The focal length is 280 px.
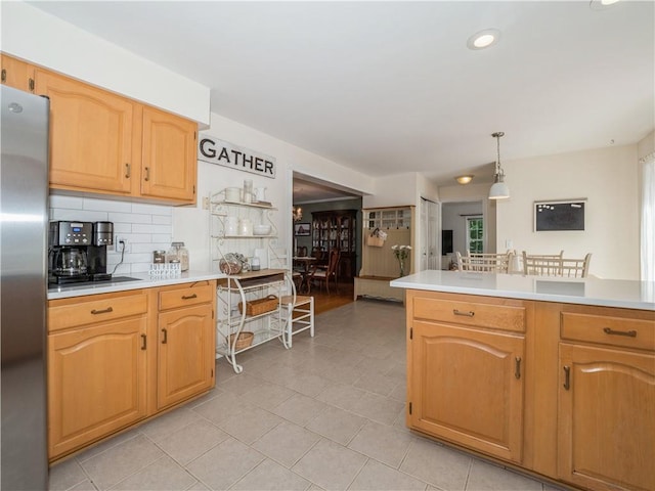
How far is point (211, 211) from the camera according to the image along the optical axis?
113 inches

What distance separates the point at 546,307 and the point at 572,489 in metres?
0.86

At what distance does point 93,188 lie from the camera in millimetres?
1796

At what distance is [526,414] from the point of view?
1.37 metres

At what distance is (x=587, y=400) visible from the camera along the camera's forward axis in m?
1.25

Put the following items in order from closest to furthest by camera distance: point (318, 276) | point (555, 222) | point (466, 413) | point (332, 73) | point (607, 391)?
point (607, 391) → point (466, 413) → point (332, 73) → point (555, 222) → point (318, 276)

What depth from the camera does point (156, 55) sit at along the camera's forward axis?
2.02 metres

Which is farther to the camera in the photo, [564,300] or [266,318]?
[266,318]

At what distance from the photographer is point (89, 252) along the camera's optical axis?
191 centimetres

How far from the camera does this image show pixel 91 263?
75.3 inches

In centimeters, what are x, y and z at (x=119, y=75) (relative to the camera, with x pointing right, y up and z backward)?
(-140, 115, -191)

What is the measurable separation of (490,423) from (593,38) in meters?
2.45

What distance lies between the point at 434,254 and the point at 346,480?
19.5 feet

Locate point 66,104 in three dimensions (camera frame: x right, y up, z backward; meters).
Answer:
(-1.55, 0.83, -1.68)

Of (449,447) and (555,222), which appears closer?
(449,447)

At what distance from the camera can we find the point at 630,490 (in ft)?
3.89

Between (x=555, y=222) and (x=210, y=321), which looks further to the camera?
(x=555, y=222)

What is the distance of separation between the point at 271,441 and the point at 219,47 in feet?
8.38

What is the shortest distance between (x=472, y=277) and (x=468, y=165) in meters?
3.75

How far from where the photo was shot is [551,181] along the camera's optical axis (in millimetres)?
4418

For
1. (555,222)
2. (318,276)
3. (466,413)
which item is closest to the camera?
(466,413)

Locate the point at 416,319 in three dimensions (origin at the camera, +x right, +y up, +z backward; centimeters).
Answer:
(52, -43, -166)

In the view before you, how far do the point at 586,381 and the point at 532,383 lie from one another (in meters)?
0.20
